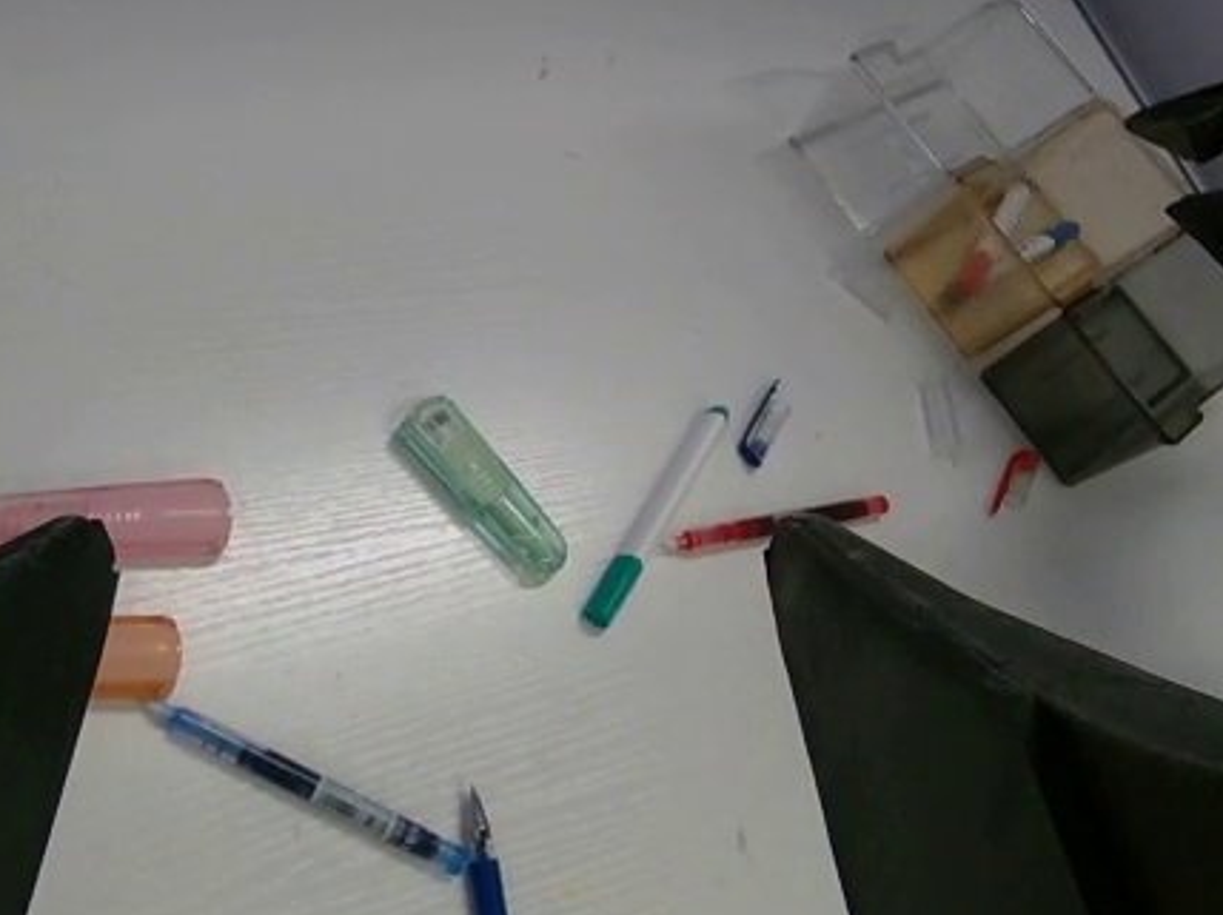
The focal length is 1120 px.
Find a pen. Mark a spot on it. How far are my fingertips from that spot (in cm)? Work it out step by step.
Where the fingertips would meet: pixel (437, 537), depth ≈ 14.9 cm
Pen: pixel (183, 725), depth ≈ 36.1 cm
Forward = object depth − fingertip depth = 36.1 − 14.9 = 21.2 cm
Right of the fingertips ≈ -9.1 cm
Down from the fingertips ≈ 8.4 cm
Total distance = √(forward² + right² + down²) = √(21.2² + (-9.1)² + 8.4²) = 24.6 cm
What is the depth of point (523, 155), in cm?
53.0
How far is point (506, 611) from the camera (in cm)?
42.4
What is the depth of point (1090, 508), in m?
0.557
